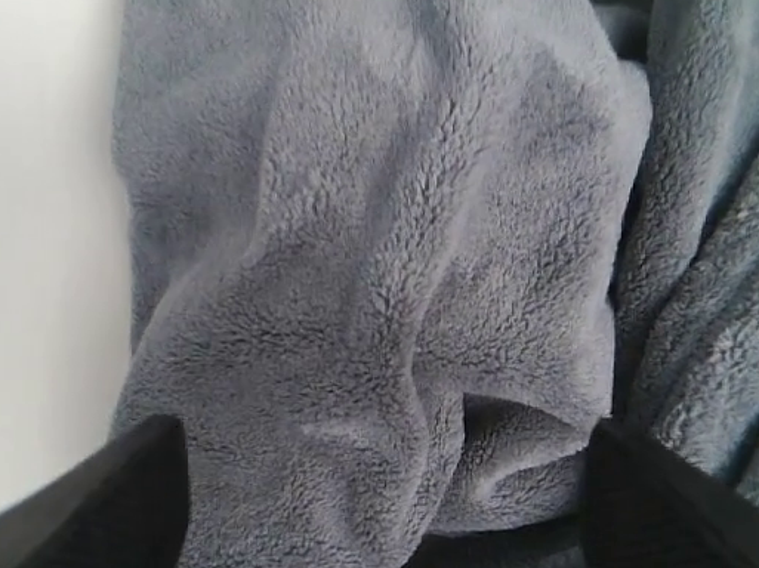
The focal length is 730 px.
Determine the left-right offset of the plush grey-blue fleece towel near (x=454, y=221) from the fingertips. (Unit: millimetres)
19 millimeters to the right

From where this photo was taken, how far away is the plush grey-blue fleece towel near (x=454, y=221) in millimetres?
178 millimeters

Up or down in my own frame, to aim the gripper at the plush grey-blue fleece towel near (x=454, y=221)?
up

